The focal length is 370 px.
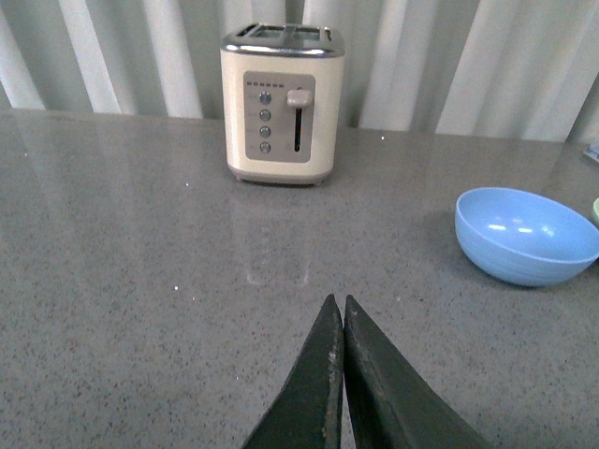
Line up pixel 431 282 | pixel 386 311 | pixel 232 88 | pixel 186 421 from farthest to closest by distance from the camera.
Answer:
pixel 232 88
pixel 431 282
pixel 386 311
pixel 186 421

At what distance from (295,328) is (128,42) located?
672mm

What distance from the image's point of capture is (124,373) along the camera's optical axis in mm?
272

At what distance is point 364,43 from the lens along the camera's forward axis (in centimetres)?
68.0

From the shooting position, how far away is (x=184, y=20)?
2.195 feet

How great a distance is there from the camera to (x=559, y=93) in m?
0.680

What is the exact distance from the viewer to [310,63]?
41.8cm

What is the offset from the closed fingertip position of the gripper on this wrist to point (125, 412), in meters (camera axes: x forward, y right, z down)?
(0.147, -0.125, 0.101)

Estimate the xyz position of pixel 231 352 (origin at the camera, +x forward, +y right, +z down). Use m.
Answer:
(0.292, -0.053, 0.096)

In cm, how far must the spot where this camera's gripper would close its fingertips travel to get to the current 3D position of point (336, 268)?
28.1

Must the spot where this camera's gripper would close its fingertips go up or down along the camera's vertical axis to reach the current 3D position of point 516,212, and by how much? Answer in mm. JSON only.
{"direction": "up", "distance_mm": 41}

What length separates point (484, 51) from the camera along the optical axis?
2.151 ft

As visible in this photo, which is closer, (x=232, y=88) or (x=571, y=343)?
(x=571, y=343)

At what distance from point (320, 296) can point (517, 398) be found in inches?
6.69

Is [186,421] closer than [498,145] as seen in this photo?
Yes

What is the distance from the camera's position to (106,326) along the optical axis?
0.307 m

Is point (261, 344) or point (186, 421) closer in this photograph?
point (186, 421)

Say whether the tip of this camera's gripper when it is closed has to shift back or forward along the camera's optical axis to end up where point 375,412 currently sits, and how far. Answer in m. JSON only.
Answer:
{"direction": "back", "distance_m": 0.035}

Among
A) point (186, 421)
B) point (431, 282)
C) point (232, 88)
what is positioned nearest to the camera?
point (186, 421)

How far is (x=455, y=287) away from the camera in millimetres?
365

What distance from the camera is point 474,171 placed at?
60.0cm

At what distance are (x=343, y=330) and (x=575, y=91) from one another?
2.729 feet

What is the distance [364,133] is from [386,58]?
0.449ft

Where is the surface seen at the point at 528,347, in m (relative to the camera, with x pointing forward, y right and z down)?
(0.307, 0.190, 0.098)

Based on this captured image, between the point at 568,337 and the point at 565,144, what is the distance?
57.1cm

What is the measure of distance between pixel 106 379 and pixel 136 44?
2.173ft

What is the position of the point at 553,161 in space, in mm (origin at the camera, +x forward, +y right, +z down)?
(654, 450, -121)
